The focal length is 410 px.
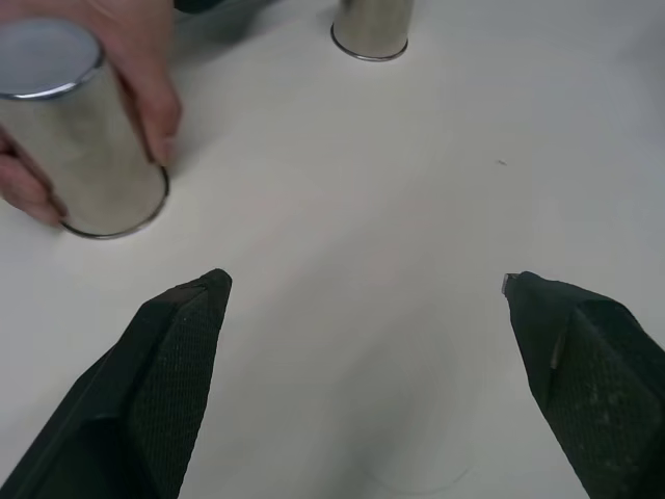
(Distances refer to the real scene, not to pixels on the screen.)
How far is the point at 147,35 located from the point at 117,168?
2.57 inches

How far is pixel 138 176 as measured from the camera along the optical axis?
0.202 m

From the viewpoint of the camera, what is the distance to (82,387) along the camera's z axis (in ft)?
0.200

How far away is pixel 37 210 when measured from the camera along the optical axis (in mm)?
193

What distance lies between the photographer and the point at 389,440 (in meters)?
0.172

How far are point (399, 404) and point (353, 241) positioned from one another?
85 millimetres

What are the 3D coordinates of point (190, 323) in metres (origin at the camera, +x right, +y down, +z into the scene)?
(-0.027, 0.014, 0.078)

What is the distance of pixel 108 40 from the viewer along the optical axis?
182 millimetres

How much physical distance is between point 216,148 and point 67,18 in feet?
0.299

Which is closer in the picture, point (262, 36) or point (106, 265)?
point (106, 265)

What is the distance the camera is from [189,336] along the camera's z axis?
7.7cm

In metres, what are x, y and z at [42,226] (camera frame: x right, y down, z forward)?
(-0.150, -0.013, 0.209)

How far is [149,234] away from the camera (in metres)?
0.212

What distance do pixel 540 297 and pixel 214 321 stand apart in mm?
70

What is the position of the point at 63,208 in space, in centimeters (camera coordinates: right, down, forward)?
(-13.0, -2.1, 19.6)

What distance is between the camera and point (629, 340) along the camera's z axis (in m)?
0.065

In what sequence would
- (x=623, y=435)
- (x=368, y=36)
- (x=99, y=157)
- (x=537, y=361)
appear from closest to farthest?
(x=623, y=435) < (x=537, y=361) < (x=99, y=157) < (x=368, y=36)

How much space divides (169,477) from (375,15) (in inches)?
11.51

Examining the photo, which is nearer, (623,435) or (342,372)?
(623,435)

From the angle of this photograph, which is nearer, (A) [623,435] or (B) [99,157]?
(A) [623,435]

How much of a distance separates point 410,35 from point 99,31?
0.223 metres

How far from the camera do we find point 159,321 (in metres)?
0.071

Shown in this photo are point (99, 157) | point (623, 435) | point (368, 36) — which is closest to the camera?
point (623, 435)
